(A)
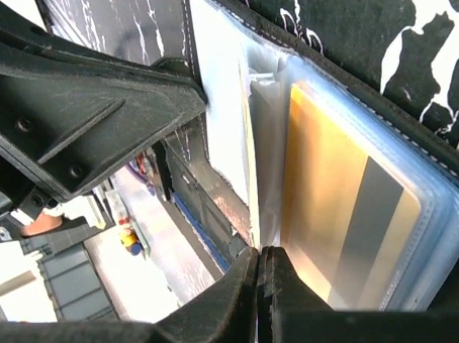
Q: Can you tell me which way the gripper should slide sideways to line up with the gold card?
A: Right
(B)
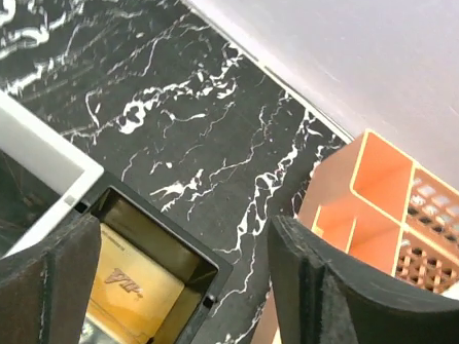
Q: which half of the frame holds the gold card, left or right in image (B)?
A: Left
